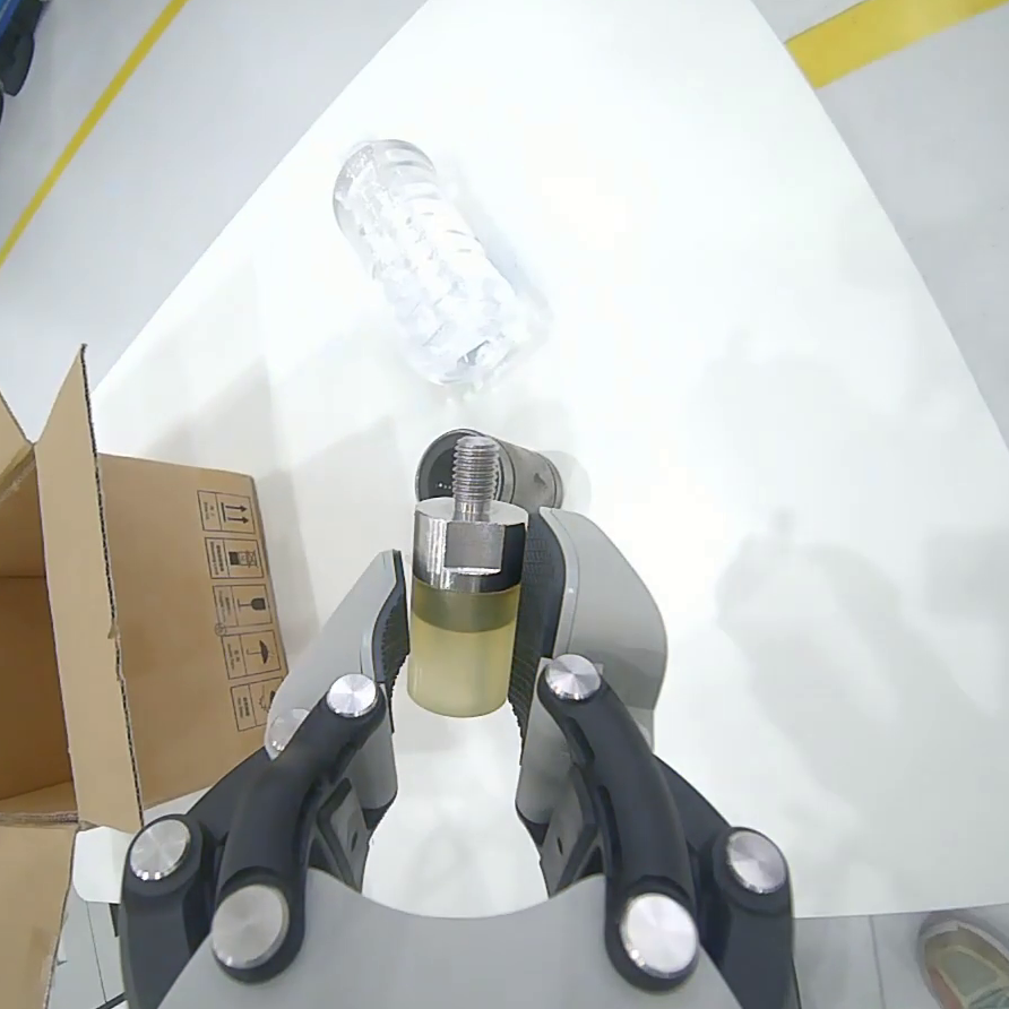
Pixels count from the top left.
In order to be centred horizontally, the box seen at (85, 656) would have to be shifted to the right.
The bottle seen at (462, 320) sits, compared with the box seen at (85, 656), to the right in the photo.
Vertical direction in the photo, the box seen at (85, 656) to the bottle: up.
